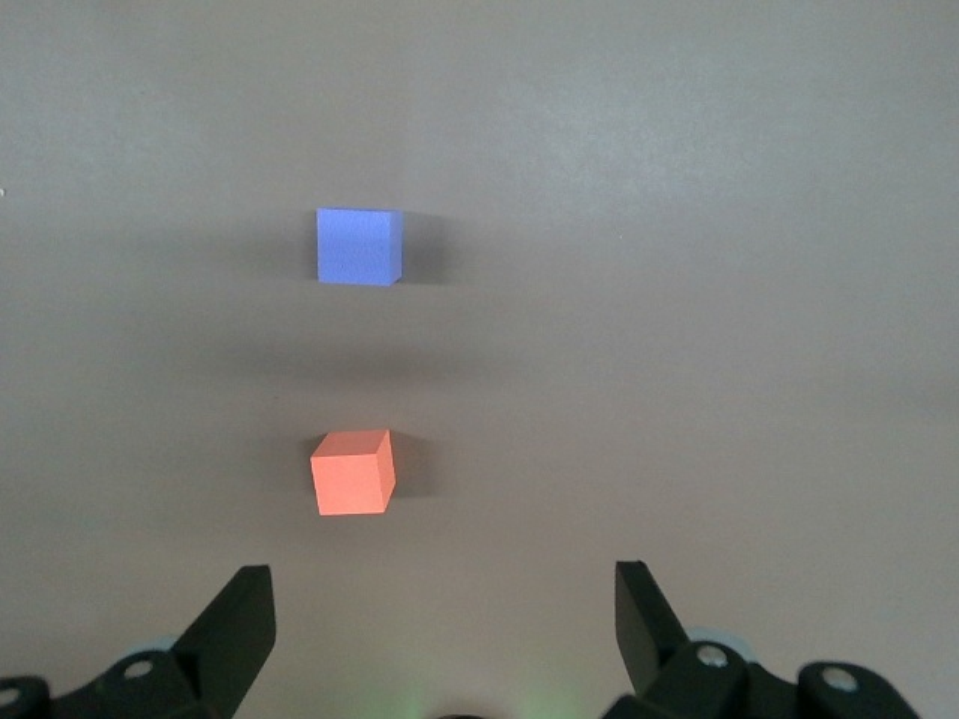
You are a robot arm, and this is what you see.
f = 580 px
The breadth of the orange block seen at (354, 471) is about eight centimetres.
Measured from the camera, the purple block seen at (358, 246) is forty-seven centimetres away.
The distance between the lens and the orange block seen at (354, 471) is fifty-three centimetres.
